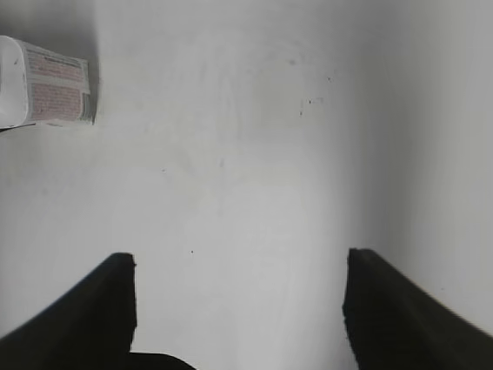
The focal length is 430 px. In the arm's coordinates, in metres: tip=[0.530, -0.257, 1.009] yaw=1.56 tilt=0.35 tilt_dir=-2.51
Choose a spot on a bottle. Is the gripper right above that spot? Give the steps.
Bottle: pixel (20, 84)
Going straight down, the gripper lands at: (296, 184)
Error right in the image ≈ -0.163 m
Error up in the image ≈ 0.070 m
Image right, in the arm's axes = (cos(yaw), sin(yaw)) = (cos(1.56), sin(1.56)) = (0.011, 1.000)
Image up, in the arm's axes = (-sin(yaw), cos(yaw)) = (-1.000, 0.011)
Move = error right * image right + error up * image up = -0.163 * (0.011, 1.000) + 0.070 * (-1.000, 0.011) = (-0.072, -0.162) m
Target = tip + move = (0.530, -0.257) + (-0.072, -0.162) = (0.458, -0.419) m
Length of the move = sqrt((-0.072)^2 + (-0.162)^2) = 0.177 m
Lined up (within 0.02 m)? 0.177 >= 0.02, so no
